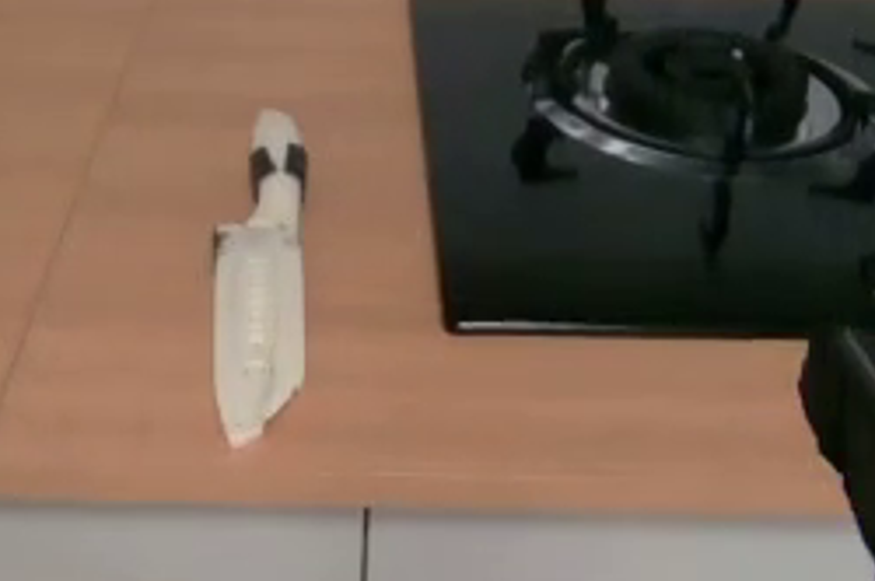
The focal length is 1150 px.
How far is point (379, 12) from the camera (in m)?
0.79
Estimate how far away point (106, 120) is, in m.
0.66
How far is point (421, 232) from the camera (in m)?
0.56
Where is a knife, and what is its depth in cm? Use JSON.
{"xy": [253, 246], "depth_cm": 52.4}
